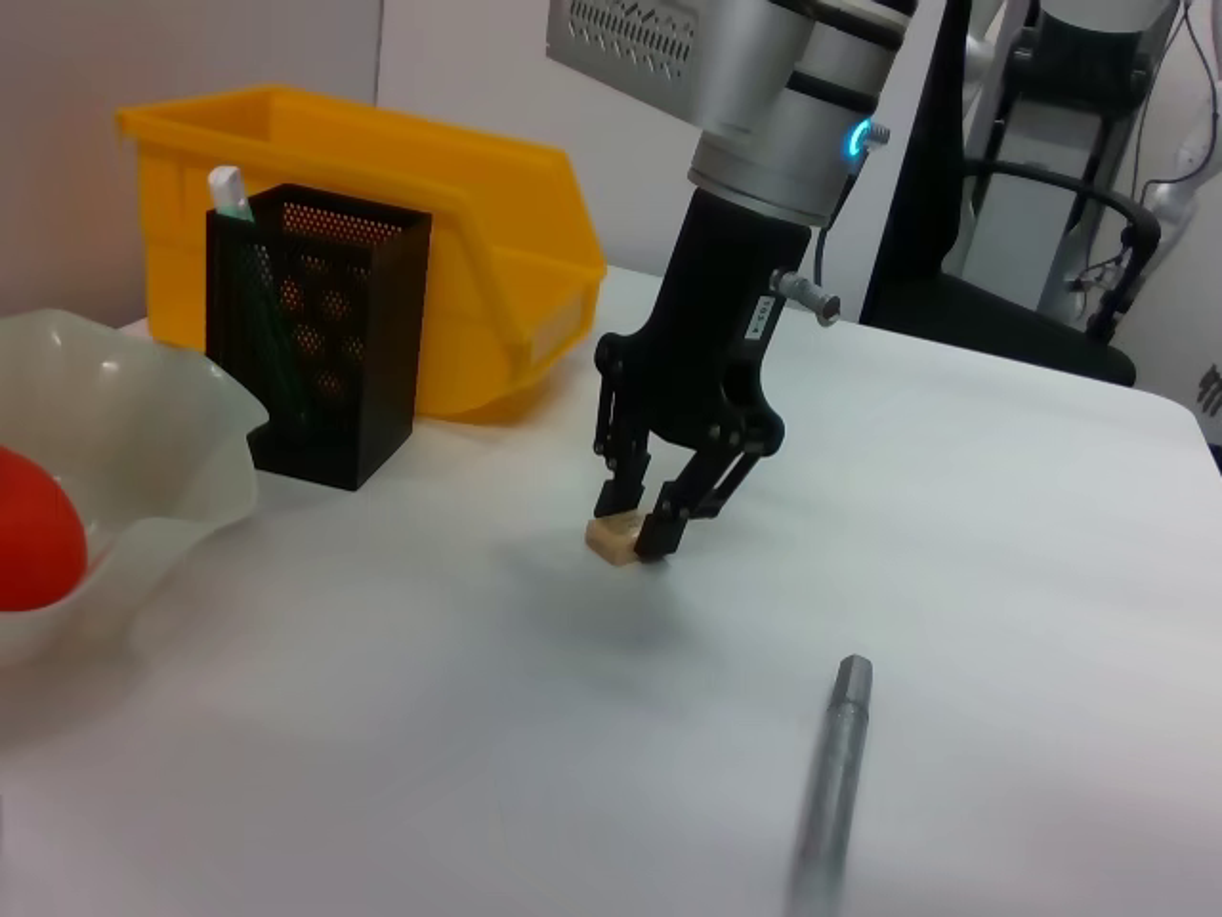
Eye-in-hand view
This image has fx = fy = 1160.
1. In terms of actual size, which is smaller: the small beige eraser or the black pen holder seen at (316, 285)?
the small beige eraser
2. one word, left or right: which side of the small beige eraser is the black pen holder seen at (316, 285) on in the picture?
left
